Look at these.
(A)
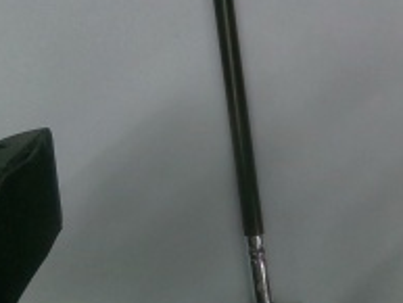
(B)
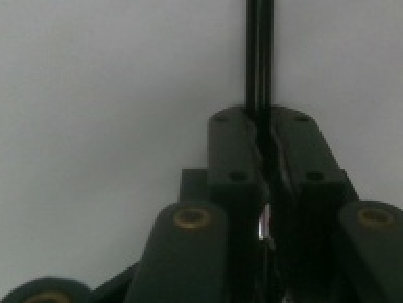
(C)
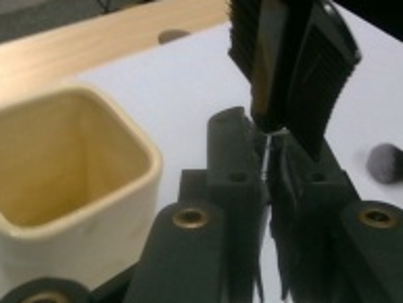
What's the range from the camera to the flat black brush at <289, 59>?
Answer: about 8.0 cm
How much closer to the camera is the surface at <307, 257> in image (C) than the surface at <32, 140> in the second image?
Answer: 2.8 cm
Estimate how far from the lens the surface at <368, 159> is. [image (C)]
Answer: about 40.1 cm
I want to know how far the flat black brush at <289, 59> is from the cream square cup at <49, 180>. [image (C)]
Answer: about 22.6 cm
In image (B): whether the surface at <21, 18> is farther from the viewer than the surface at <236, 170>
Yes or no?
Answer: yes
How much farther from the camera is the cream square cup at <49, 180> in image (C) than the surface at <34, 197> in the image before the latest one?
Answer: 16.3 cm
